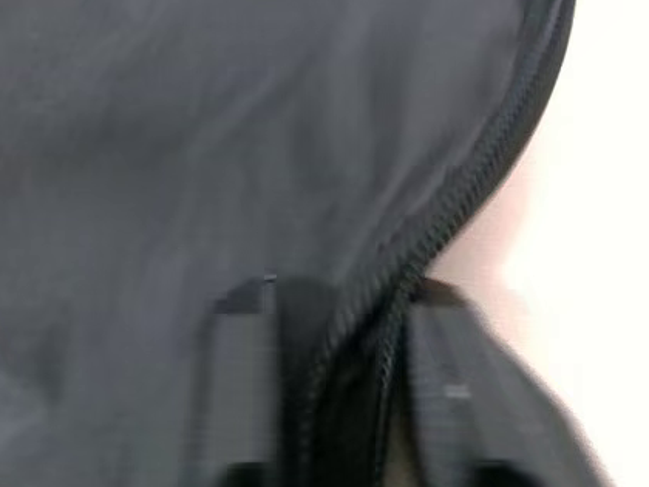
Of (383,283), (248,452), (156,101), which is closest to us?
(248,452)

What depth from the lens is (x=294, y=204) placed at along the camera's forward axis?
0.10 meters

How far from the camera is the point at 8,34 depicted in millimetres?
128

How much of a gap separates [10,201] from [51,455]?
1.91 inches

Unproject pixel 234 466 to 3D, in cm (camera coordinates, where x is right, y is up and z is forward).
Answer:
(-0.9, -2.2, 5.9)

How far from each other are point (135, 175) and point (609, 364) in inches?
3.42

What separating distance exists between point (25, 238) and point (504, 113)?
0.09 metres

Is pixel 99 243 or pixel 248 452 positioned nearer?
pixel 248 452

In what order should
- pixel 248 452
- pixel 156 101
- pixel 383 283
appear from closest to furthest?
pixel 248 452 → pixel 383 283 → pixel 156 101

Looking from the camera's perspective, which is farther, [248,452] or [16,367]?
[16,367]

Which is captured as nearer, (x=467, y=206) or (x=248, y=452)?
(x=248, y=452)

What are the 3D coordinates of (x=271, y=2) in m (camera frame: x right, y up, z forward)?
(-0.010, 0.047, 0.118)

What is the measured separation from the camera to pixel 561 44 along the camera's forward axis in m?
0.10

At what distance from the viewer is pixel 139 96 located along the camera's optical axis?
4.51 inches

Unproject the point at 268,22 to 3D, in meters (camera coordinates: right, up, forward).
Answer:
(-0.011, 0.042, 0.116)

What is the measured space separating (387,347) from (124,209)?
0.06 m

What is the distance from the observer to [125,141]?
0.11 metres

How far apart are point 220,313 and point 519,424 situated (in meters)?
0.04

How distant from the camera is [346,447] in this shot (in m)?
0.08

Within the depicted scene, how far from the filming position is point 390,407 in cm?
7.7

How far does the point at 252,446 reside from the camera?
6.1 cm

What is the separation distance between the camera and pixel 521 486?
0.205ft

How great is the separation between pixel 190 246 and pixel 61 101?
1.73 inches
